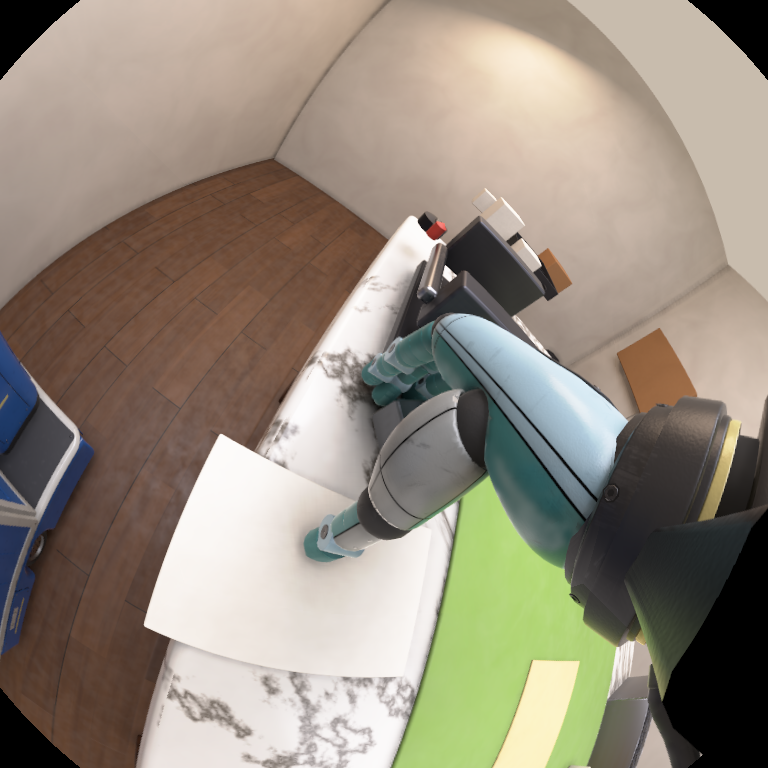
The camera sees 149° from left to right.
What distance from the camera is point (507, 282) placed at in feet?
1.103

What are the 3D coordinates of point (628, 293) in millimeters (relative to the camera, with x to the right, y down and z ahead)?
(1948, -721, 1705)

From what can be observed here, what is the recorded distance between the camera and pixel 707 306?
1227mm

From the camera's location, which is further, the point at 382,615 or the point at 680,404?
the point at 382,615

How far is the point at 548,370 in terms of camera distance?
7.6 centimetres

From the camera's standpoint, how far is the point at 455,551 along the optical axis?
22.3 centimetres

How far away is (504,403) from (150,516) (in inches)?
35.83

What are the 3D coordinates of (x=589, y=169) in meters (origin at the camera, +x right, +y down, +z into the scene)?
(1.327, -1.385, 1.213)

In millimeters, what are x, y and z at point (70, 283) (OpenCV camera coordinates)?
(-1149, -368, 590)

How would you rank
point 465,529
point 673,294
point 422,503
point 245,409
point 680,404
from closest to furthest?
1. point 680,404
2. point 422,503
3. point 465,529
4. point 245,409
5. point 673,294

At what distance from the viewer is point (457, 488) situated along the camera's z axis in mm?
89

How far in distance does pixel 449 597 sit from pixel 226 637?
17.3cm

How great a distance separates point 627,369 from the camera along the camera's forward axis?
1698 millimetres

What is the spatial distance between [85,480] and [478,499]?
95.1cm

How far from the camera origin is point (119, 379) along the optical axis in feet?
2.145

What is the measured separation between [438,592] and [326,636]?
0.345 ft

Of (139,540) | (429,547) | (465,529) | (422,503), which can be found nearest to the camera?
(422,503)

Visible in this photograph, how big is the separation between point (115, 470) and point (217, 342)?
561mm

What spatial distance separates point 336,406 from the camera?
22.7 centimetres

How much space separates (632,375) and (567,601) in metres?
2.095

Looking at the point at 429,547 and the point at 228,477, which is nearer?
the point at 228,477

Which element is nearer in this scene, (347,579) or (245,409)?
(347,579)

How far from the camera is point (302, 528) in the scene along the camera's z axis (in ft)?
0.541
